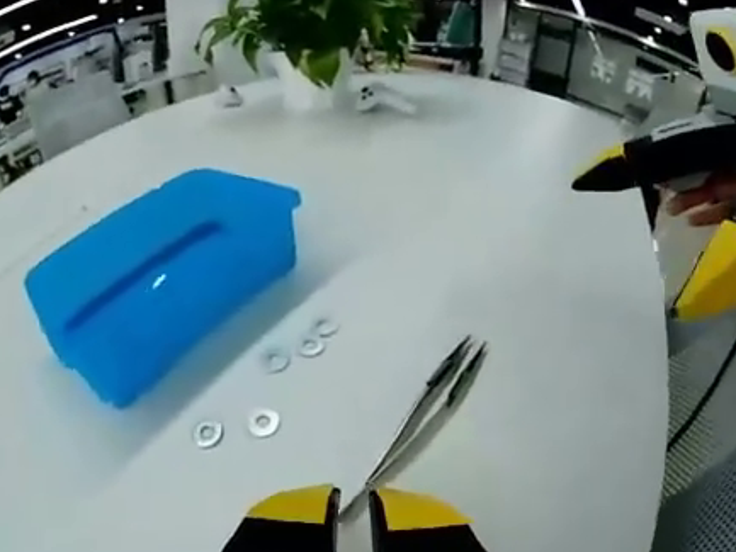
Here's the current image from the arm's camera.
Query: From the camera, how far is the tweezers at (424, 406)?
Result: 16.4 cm
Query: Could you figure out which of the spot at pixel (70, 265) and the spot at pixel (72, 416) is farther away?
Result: the spot at pixel (70, 265)
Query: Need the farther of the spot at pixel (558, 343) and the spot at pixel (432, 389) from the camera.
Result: the spot at pixel (558, 343)
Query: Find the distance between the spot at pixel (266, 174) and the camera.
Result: 38.2 cm
